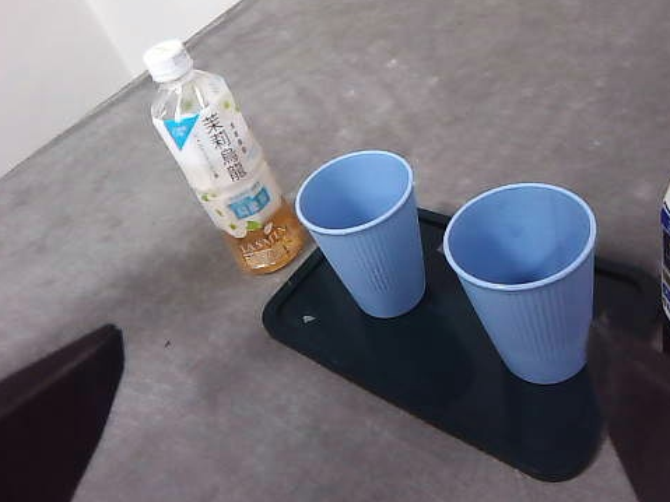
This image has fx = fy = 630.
Which direction of camera yaw, right or left, would bring the bottle at (195, 112) closer to the middle of the image?
left

Compared with the spot now at the image centre, does the bottle at (195, 112) slip out of the picture later or earlier when the camera turns left?
later

